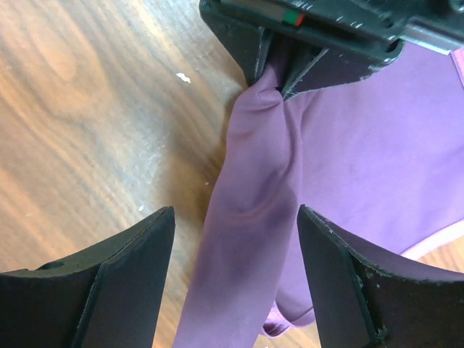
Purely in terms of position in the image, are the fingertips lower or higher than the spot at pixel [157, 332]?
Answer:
higher
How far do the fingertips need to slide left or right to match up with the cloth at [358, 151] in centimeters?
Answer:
8 cm right
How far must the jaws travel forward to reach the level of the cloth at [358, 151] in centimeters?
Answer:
5 cm
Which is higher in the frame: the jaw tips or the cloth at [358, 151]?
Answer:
the cloth at [358, 151]
